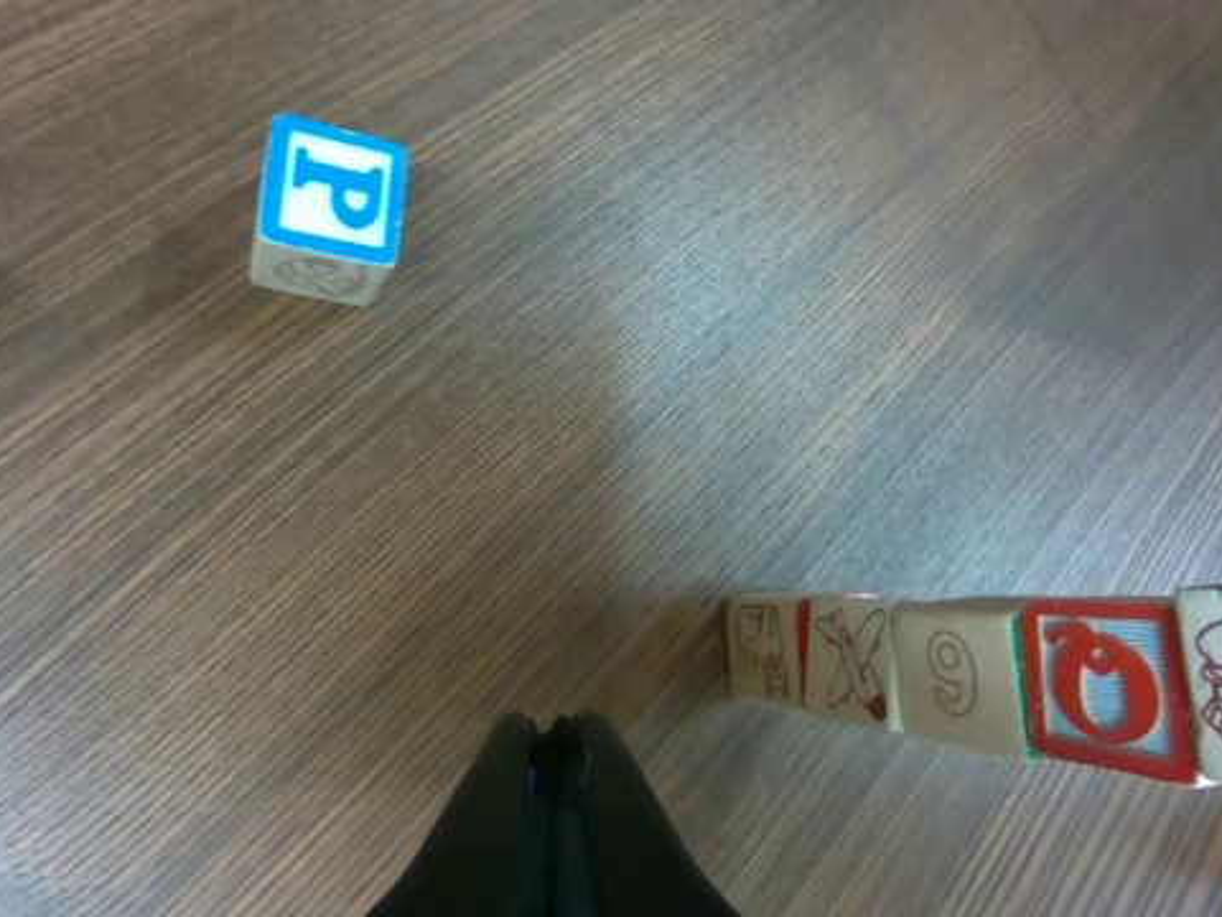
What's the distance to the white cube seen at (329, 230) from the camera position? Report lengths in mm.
Approximately 178 mm.
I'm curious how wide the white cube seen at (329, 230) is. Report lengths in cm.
Approximately 3.0 cm.
